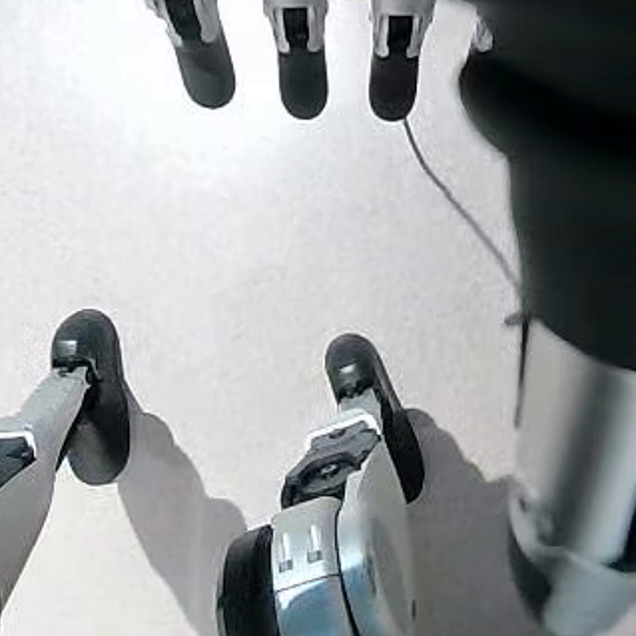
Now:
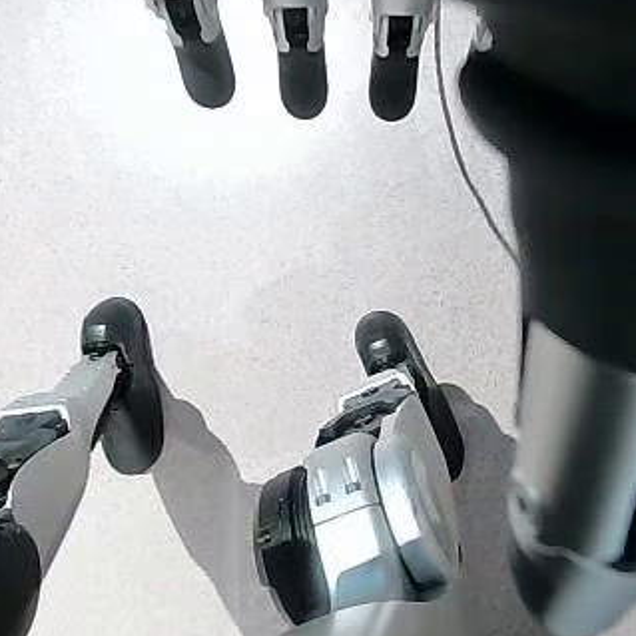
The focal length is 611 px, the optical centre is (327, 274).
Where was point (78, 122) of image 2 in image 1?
[51, 132]
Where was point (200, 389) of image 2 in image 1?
[168, 404]
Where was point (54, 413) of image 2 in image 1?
[21, 441]
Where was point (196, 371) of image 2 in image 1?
[165, 386]
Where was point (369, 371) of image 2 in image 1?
[337, 396]
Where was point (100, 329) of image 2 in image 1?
[71, 344]
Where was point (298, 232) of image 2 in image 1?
[270, 253]
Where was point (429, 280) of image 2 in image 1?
[398, 306]
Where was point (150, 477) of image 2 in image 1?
[115, 487]
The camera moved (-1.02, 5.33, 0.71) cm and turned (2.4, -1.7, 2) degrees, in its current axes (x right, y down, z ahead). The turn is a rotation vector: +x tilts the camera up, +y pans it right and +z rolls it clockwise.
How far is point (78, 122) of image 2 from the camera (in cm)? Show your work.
Match in image 1: (51, 132)
Lens distortion: small
With the camera's turn undone = (51, 132) rotated by (-2.4, 1.7, -2) degrees = (71, 170)
Shift in y = 170 - 122 = 48 px
Pixels from centre = 170 - 274 = -104 px
Depth = (focal length · move down - pixels from centre · move ahead) / shift = (611 · 5.33 - (-104) · 0.71) / 48 = (3256.63 - (-73.84)) / 48 = 3330.47 / 48 = 69.4 cm
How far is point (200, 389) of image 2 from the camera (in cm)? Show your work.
Match in image 1: (168, 404)
Lens distortion: small
With the camera's turn undone = (168, 404) rotated by (-2.4, 1.7, -2) degrees = (191, 435)
Shift in y = 435 - 389 = 46 px
Pixels from centre = 435 - 274 = 161 px
Depth = (focal length · move down - pixels from centre · move ahead) / shift = (611 · 5.33 - 161 · 0.71) / 46 = (3256.63 - 114.31) / 46 = 3142.32 / 46 = 68.3 cm
